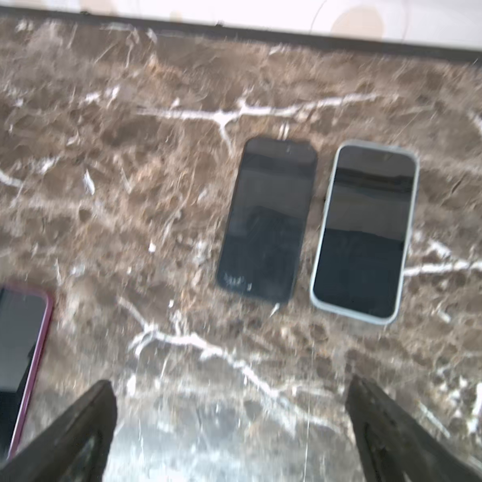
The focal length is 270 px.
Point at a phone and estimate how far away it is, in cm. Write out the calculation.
Pixel: (374, 179)
Opposite edges: (350, 317), (381, 145)
Size in pixels = sqrt((381 - 350)^2 + (317 - 145)^2) = 175 px
Physical size ≈ 15.2 cm
Depth = focal length * physical size / size in pixels = 270 * 15.2 / 175 = 23.5 cm
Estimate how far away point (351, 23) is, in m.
0.305
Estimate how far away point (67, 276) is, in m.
0.280
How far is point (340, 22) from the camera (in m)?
0.306
